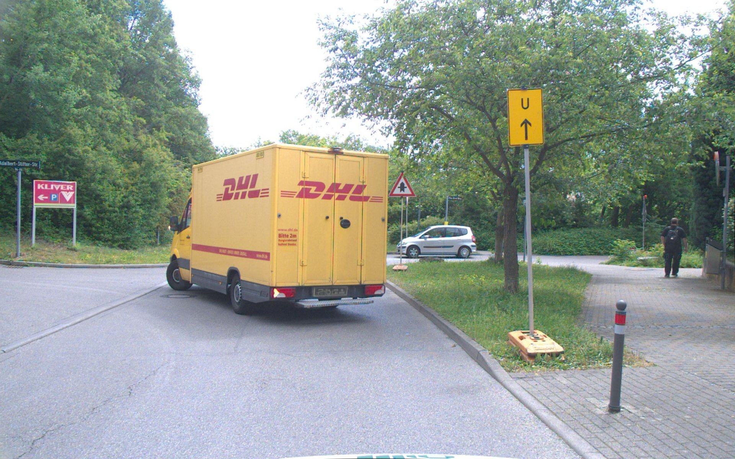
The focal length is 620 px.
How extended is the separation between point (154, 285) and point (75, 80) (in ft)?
35.7

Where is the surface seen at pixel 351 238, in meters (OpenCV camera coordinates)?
(-0.34, 0.20, 9.83)

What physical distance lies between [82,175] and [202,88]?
49.0ft

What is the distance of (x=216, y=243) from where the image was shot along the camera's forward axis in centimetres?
1179

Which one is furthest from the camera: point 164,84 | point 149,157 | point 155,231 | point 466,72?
point 164,84

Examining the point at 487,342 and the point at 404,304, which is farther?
the point at 404,304

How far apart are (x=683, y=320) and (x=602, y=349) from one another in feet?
11.3

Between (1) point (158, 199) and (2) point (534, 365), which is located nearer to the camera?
(2) point (534, 365)

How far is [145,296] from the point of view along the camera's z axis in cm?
1333

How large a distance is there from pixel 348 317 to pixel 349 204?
1.88 metres

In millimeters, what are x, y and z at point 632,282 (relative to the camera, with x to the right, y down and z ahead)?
(7019, 1457, 16757)

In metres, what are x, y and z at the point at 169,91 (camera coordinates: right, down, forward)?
(-10.33, -6.45, 31.18)

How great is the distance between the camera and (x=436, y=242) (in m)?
29.3

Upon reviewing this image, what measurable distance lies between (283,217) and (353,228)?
1.26 m

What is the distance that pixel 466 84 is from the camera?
33.4 feet

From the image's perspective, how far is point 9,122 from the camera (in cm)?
2056

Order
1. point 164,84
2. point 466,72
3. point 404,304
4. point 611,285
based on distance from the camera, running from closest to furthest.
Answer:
point 466,72
point 404,304
point 611,285
point 164,84

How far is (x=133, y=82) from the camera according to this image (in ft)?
101

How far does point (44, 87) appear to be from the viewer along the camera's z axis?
64.5ft

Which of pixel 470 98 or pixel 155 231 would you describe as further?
pixel 155 231

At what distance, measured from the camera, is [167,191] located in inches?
970

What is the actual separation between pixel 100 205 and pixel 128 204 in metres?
1.00

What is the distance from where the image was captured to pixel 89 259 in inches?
757
